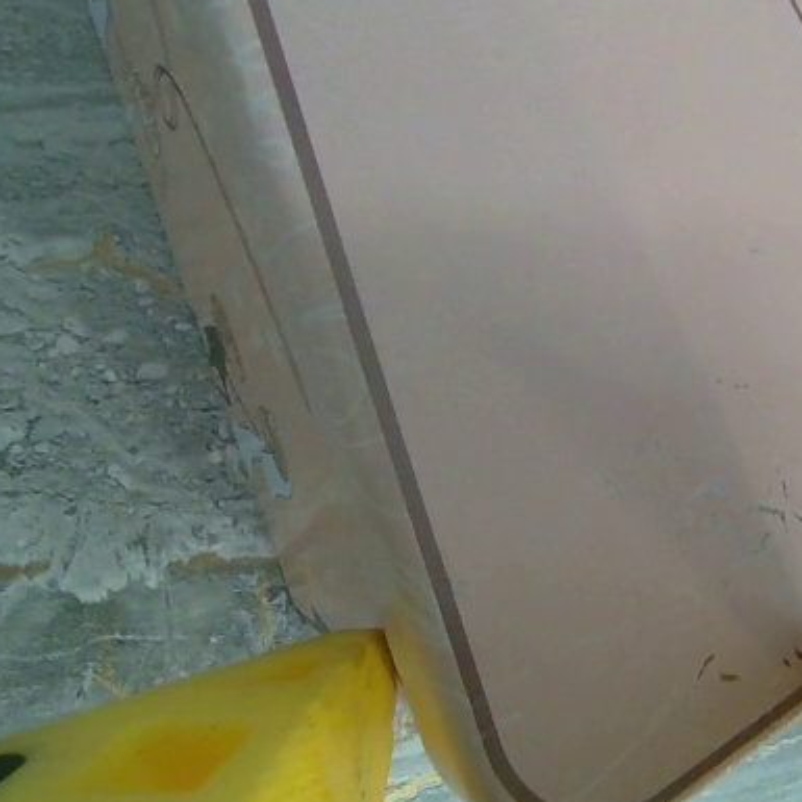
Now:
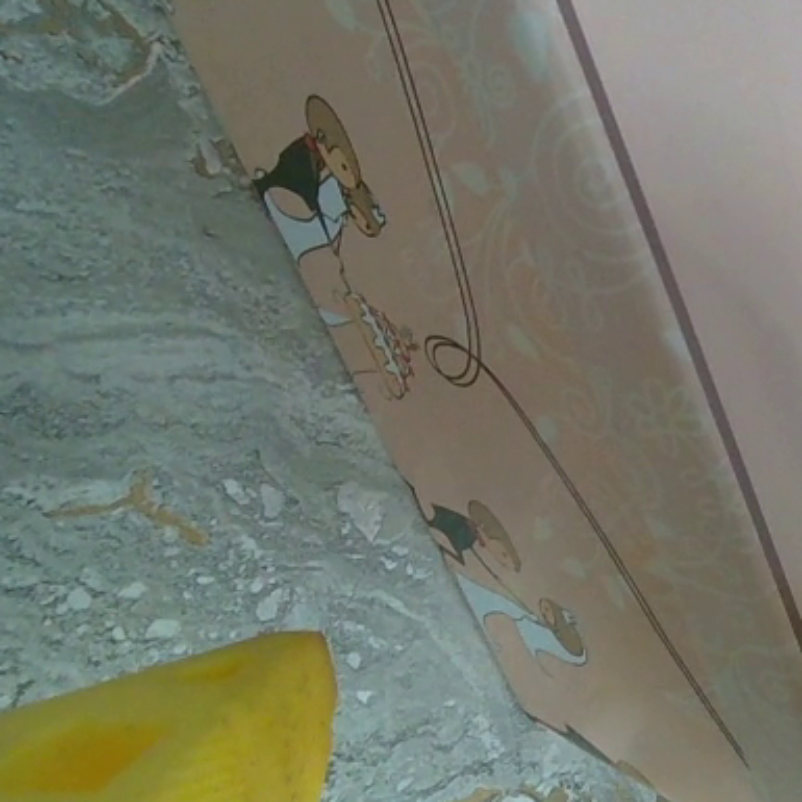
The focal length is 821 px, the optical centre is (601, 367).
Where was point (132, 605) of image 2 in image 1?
[117, 349]
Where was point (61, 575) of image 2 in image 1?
[46, 324]
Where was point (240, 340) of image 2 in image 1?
hidden
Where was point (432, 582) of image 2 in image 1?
hidden
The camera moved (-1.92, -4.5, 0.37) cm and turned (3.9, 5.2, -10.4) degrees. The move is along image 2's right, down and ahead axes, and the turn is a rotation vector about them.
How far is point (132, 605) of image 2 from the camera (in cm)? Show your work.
In image 1: (117, 349)
Lens distortion: small
Corrected for the turn = (117, 349) rotated by (-3.9, -5.2, 10.4) degrees = (20, 306)
Shift in y = 306 − 605 = -299 px
Pixels from centre = 306 − 367 = -61 px
Depth = (focal length × move down − pixels from centre × move ahead) ÷ shift = (821 × (-4.5) − (-61) × 0.37) ÷ (-299) = (-3694.5 − (-22.57)) ÷ (-299) = -3671.93 ÷ (-299) = 12.3 cm
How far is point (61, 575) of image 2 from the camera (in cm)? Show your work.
In image 1: (46, 324)
Lens distortion: too large to triangulate
Depth ≈ 11.5 cm
